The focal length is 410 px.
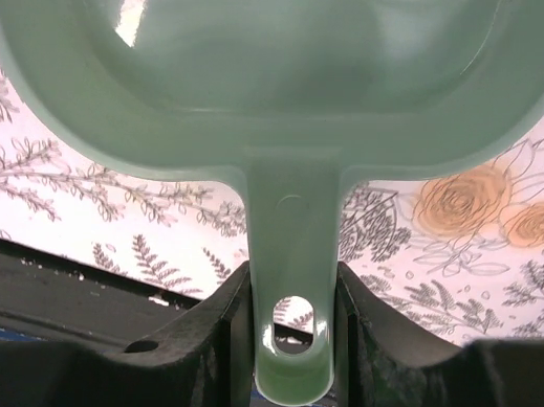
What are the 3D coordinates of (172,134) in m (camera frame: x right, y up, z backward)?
(-0.028, 0.020, -0.119)

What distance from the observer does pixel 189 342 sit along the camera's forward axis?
0.256 feet

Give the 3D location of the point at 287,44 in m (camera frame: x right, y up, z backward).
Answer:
(0.005, 0.046, -0.120)

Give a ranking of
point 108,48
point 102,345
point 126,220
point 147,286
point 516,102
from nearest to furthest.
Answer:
point 516,102 < point 108,48 < point 126,220 < point 147,286 < point 102,345

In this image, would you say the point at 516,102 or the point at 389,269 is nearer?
the point at 516,102

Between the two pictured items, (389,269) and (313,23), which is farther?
(389,269)

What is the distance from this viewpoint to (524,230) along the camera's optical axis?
17.9cm

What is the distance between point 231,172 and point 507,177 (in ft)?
0.390

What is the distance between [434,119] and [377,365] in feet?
0.249

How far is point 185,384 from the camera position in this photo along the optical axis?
2.51 inches

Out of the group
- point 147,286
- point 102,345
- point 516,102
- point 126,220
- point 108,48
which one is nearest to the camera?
point 516,102

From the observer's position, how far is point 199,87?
0.411ft

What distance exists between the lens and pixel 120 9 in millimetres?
119

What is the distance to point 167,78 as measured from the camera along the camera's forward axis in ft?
0.409

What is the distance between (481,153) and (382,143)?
2.6cm

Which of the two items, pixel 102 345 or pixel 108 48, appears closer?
pixel 108 48

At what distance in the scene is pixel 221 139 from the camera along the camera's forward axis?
0.118 m

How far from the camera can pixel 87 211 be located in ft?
0.565

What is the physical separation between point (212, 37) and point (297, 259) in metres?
0.069

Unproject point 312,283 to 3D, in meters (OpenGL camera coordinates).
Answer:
(0.012, -0.023, -0.120)

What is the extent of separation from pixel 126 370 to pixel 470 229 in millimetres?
171

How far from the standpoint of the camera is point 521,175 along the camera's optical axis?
0.529ft

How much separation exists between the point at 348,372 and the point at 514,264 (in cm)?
13.1
